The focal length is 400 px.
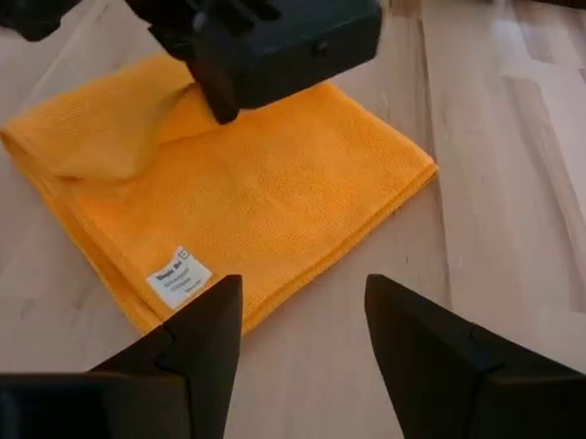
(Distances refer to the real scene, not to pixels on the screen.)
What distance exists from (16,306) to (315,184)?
0.548ft

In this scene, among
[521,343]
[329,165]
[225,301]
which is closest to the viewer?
[225,301]

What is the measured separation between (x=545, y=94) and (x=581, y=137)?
0.046 m

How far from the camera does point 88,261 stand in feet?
0.642

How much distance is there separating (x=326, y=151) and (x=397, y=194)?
5.0 cm

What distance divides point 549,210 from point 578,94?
13.5 centimetres

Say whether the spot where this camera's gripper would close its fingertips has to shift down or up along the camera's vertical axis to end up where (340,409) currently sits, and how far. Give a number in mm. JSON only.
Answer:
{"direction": "down", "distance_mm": 66}

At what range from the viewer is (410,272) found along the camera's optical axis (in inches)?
8.69

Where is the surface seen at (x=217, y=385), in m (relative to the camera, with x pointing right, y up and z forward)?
(-0.014, -0.032, 0.075)

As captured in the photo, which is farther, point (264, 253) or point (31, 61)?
point (31, 61)

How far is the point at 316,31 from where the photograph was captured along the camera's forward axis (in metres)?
0.121

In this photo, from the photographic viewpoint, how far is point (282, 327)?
19.4 centimetres

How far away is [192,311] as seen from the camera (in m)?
0.079

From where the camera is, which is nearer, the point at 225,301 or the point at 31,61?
the point at 225,301

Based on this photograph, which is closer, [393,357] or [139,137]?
[393,357]

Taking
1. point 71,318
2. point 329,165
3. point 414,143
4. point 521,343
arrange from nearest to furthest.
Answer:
point 71,318 → point 521,343 → point 329,165 → point 414,143

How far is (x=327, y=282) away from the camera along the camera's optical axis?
211 millimetres

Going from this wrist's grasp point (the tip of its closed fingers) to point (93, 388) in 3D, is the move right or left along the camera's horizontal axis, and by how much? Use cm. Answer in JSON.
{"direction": "left", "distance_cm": 2.2}

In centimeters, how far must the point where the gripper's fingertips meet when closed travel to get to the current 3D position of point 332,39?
7.8

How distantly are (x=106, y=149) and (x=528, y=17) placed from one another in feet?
1.308

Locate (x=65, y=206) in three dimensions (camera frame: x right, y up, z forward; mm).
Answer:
(-118, 7, 198)

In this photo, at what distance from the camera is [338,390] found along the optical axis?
18.2 cm

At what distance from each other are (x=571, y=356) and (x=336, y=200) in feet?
0.475

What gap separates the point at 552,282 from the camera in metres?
0.230

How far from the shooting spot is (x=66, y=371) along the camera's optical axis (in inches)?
6.87

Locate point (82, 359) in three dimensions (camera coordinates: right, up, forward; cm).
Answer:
(-9.5, -6.3, 17.3)

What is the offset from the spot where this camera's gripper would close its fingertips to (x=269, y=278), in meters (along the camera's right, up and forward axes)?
(-0.017, -0.010, 0.088)
